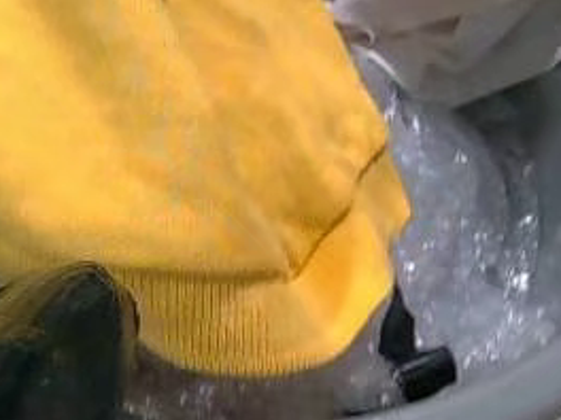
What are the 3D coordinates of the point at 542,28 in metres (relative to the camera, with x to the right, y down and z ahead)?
(0.099, -0.068, 0.328)

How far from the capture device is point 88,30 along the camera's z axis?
0.14m

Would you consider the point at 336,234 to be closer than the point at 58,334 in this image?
No

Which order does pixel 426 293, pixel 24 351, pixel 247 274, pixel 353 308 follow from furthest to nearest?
pixel 426 293 > pixel 353 308 > pixel 247 274 > pixel 24 351

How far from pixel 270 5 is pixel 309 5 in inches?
0.75

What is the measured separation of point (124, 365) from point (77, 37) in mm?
55

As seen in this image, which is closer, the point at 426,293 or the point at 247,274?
the point at 247,274

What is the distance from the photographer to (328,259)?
17.9cm

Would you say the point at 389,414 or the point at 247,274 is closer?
the point at 247,274

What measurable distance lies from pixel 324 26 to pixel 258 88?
0.155ft

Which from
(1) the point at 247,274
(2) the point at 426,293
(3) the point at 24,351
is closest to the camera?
(3) the point at 24,351

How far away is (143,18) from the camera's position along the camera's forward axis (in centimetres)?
13.7

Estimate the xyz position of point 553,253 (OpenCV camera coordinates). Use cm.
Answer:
(9.9, 1.6, 30.8)

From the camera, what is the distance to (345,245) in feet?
0.61

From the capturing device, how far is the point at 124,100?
13.4 centimetres

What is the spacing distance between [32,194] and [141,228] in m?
0.02

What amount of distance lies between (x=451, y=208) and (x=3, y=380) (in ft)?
0.84

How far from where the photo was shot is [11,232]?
0.435 feet

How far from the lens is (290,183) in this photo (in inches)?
7.24

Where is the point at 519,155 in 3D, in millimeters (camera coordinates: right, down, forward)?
(100, -23, 358)

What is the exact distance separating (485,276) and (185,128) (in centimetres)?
19.6

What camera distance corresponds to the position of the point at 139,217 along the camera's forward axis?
5.03 inches

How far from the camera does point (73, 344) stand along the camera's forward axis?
0.276 feet
